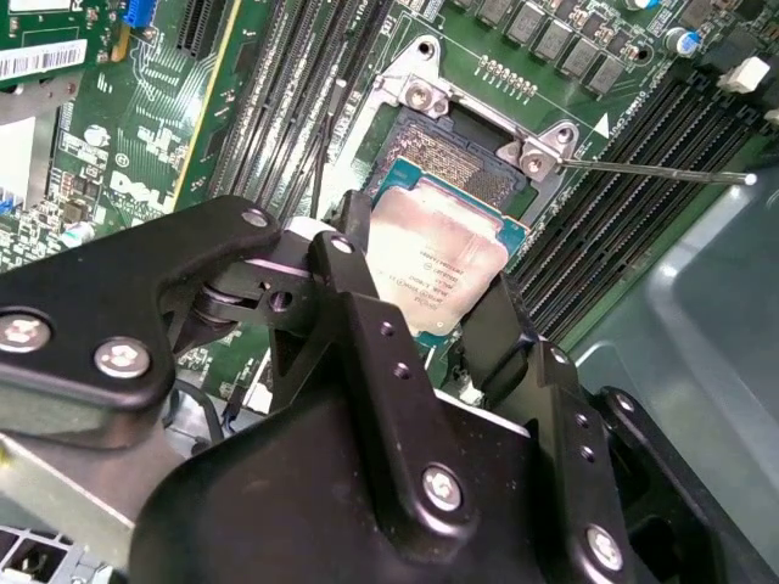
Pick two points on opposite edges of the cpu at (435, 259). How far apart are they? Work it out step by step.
Actual span ≈ 4.2 cm
Edge pixels: (370, 218), (484, 291)
Apparent span = sqrt((484 - 370)^2 + (291 - 218)^2) = 135 px
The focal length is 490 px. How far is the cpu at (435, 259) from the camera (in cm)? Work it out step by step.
Distance = focal length * actual span / apparent span = 490 * 4.2 / 135 = 15.2 cm
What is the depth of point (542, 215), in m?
0.184
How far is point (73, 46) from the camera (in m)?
0.131
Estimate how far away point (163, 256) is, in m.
0.080
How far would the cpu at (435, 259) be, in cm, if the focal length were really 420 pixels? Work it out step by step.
Distance = focal length * actual span / apparent span = 420 * 4.2 / 135 = 13.1 cm
